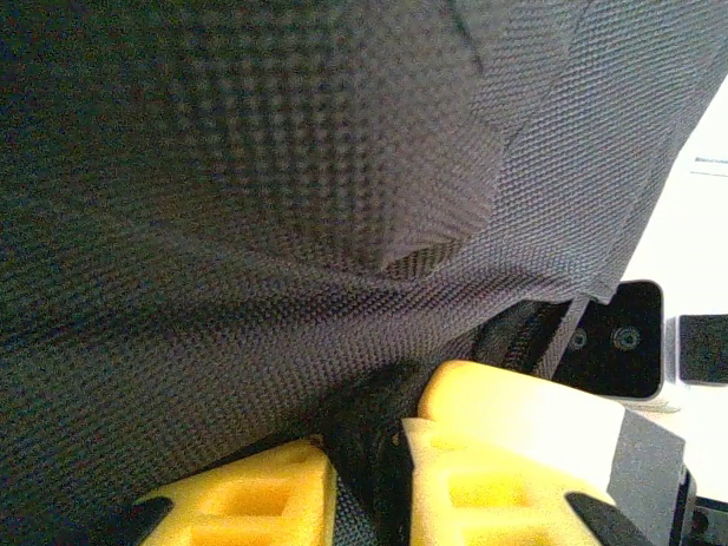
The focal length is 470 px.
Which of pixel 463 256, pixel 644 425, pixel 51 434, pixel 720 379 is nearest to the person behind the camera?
pixel 51 434

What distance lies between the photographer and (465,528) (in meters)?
0.057

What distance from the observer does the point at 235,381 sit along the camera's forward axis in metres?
0.064

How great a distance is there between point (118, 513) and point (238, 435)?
0.018 metres

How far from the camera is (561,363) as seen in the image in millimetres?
173

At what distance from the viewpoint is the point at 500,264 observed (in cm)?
8.3

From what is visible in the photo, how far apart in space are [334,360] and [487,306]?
0.031m

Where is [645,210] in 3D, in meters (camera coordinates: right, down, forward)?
(0.062, -0.014, 0.102)

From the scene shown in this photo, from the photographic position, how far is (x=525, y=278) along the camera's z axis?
0.088m

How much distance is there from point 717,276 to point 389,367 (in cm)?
72.6

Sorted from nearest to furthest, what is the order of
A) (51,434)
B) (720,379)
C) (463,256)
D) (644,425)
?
(51,434), (463,256), (644,425), (720,379)

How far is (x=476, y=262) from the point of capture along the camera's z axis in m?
0.079

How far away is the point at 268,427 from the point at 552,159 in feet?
0.217

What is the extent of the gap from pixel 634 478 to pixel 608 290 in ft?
0.130

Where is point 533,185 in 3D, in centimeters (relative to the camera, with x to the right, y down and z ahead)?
(3.0, -1.5, 8.1)

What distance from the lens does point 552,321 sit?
0.108 meters

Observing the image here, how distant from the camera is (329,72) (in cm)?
4.6

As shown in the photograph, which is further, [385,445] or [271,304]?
[385,445]

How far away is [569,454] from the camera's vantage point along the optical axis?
0.087 m

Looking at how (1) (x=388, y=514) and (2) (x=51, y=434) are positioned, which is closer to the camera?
(2) (x=51, y=434)

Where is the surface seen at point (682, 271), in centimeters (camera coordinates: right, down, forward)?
(45.3, -0.2, 65.6)

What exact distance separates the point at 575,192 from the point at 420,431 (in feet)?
0.174

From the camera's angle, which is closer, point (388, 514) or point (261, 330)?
point (261, 330)
